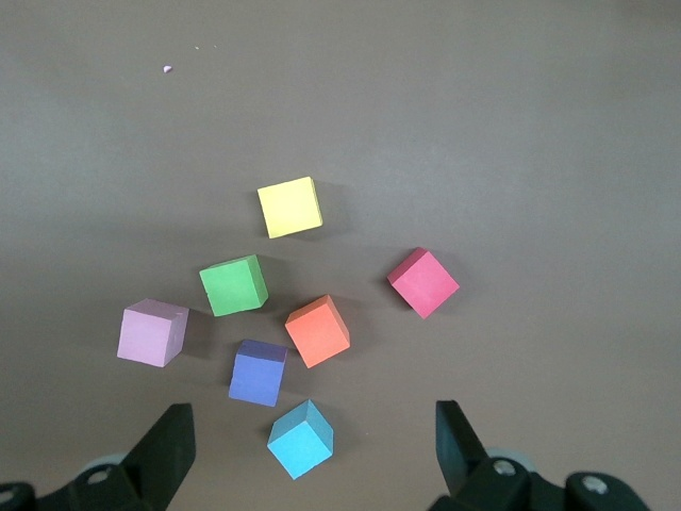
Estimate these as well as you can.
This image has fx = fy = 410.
Which is nearer to bumping into the top border of the picture: the green block located at 235,286 or the yellow block located at 289,202?
=> The yellow block.
In OpenGL-style texture coordinates with v = 0 at the bottom of the image, which has the smaller v, the yellow block located at 289,202 or the green block located at 235,286?
=> The green block.
Which side of the pink block located at 154,325, right or left from the camera's view, can a gripper come in from sideways with no risk of bumping the yellow block located at 289,202?
=> Left.
Splitting the image down the middle, would the left piece hold less or more of the pink block located at 154,325 than the right piece?
=> More.
